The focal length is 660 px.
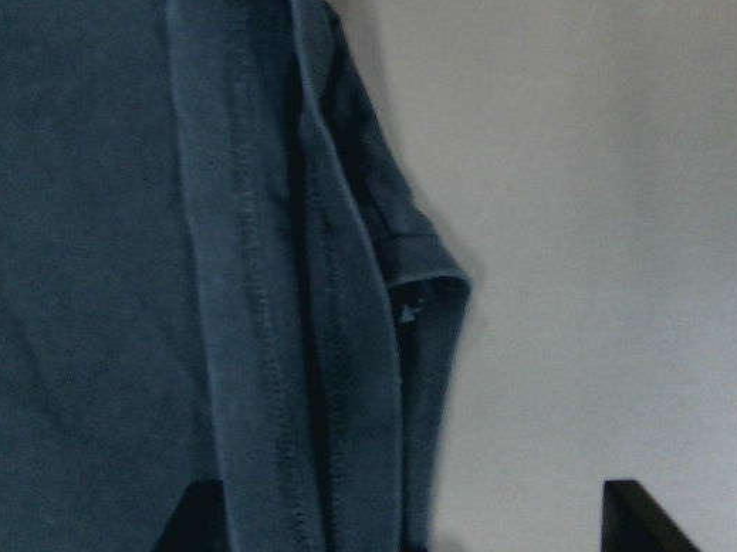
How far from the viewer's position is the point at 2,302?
24.1 centimetres

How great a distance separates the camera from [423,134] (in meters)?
0.228

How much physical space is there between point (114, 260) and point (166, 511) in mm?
93

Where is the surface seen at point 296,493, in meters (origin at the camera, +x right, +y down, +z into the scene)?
(-0.021, 0.064, 0.196)

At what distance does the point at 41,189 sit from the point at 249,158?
0.306ft

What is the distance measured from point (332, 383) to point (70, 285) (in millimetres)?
109

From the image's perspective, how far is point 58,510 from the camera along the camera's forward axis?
9.29 inches

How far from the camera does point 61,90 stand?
247mm

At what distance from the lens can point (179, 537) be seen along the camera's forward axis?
120 millimetres

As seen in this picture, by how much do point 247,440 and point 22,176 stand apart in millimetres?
137

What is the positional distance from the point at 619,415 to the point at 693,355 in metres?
0.033

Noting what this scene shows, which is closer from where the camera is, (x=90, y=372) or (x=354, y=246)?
(x=354, y=246)

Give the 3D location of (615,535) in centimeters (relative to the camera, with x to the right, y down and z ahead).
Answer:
(4.9, 5.2, 13.3)

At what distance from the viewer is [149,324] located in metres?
0.242

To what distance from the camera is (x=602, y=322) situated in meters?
0.222

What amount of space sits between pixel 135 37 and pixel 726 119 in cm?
21.8

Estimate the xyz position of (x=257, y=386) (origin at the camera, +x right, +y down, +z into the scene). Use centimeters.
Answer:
(-3.3, 3.3, 19.9)

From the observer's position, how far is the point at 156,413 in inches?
9.37

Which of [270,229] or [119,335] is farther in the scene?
[119,335]

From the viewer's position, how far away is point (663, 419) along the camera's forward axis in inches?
8.57

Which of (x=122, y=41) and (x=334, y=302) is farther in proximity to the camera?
(x=122, y=41)
